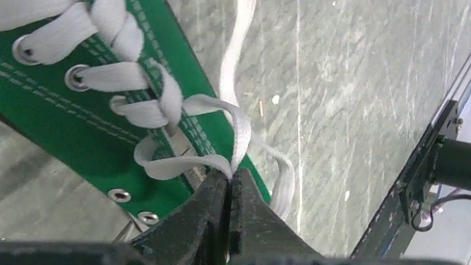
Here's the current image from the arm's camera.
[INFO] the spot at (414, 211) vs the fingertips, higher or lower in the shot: lower
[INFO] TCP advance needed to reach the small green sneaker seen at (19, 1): 14 millimeters
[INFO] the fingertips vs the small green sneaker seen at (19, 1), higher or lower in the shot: lower
